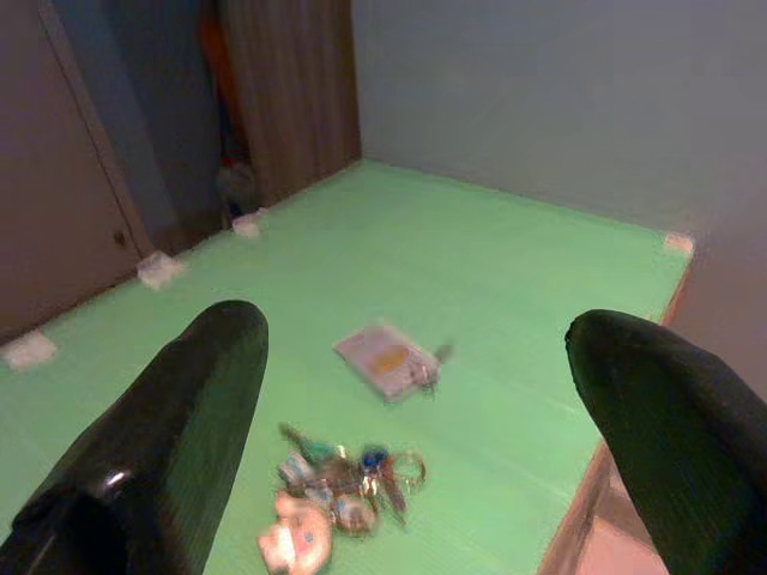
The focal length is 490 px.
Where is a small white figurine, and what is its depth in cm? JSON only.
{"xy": [294, 545], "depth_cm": 25.9}
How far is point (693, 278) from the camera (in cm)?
52.9
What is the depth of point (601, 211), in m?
0.557
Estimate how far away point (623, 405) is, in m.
0.082
